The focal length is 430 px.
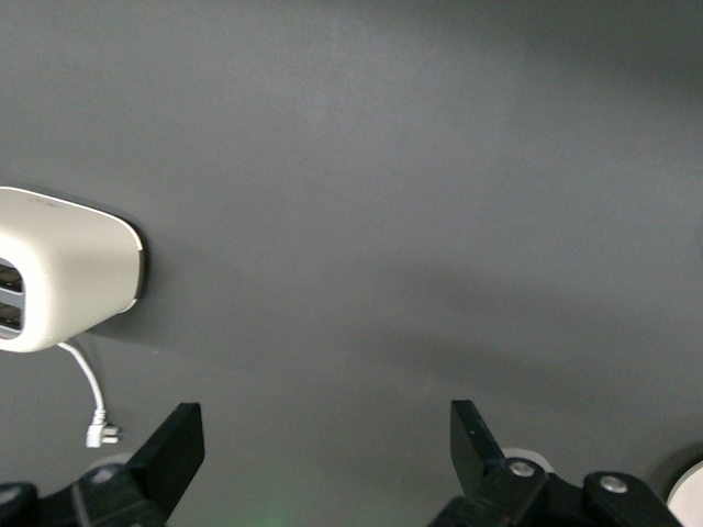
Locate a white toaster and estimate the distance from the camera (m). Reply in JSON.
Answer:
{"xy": [62, 269], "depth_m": 0.424}

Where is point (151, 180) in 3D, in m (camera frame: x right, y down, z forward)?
(-0.260, -0.112, 0.539)

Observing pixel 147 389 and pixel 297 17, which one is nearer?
pixel 297 17

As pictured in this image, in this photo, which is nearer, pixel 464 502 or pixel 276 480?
pixel 464 502

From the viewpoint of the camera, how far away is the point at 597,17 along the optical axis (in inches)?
17.18

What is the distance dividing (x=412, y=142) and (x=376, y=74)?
0.280 feet

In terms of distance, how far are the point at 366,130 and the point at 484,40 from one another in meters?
0.16

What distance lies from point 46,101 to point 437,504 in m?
0.75

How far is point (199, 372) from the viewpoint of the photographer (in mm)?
603

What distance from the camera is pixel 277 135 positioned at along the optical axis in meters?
0.51

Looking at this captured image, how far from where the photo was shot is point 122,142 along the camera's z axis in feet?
1.74

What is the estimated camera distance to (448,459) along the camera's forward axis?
588 millimetres

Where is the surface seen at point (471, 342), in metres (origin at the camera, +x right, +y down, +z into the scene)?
(0.149, 0.094, 0.541)

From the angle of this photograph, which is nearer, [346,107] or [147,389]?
[346,107]

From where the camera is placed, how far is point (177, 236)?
1.819 ft

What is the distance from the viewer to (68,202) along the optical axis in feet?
1.78

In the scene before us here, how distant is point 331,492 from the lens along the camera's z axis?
626 mm

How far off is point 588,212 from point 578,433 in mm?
291
